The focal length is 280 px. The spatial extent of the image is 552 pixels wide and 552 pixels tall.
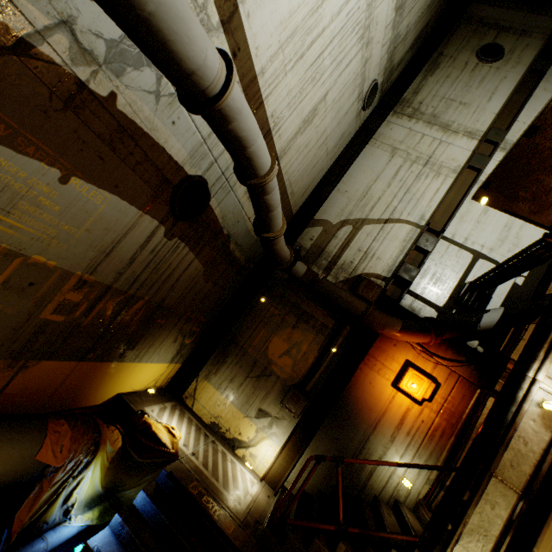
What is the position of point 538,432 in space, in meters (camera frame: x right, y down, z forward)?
(3.79, 2.26, 3.98)

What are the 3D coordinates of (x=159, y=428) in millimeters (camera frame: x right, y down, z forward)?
(-2440, 3202, 5805)

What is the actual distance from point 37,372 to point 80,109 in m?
3.69

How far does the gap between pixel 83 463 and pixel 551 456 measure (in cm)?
676

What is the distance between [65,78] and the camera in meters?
2.62

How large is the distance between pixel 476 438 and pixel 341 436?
306cm

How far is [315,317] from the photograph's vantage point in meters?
7.69

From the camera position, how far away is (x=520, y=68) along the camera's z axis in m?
8.87

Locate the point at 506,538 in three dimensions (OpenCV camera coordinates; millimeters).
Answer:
(3063, 3487, 3664)

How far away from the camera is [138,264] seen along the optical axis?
14.9ft

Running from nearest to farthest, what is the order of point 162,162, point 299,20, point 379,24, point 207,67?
point 207,67 < point 162,162 < point 299,20 < point 379,24

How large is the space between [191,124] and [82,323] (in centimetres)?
343

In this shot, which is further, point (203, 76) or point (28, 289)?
point (28, 289)

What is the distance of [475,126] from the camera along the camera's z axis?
336 inches

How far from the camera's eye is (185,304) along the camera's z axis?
248 inches

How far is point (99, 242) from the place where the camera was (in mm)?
3787

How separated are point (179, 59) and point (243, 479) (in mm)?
7407

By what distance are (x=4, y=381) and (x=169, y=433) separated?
3.15 m

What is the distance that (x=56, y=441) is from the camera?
358cm

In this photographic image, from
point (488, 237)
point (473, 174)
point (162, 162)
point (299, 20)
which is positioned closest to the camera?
point (162, 162)

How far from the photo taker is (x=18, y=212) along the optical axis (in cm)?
287

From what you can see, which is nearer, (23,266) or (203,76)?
(203,76)

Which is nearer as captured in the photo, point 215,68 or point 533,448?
point 215,68
